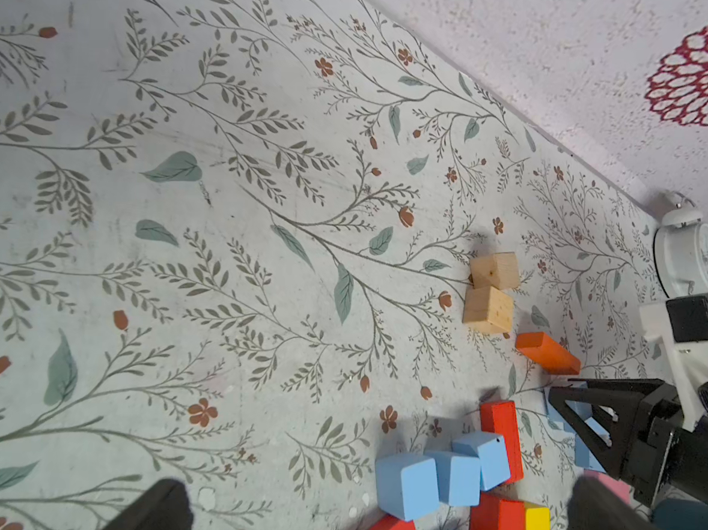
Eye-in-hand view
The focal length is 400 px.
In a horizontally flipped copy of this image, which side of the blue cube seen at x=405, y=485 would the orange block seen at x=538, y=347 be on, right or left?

left

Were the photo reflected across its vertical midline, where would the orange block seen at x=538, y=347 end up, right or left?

left

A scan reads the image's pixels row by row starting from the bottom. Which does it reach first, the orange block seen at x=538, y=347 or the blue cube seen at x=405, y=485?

the blue cube

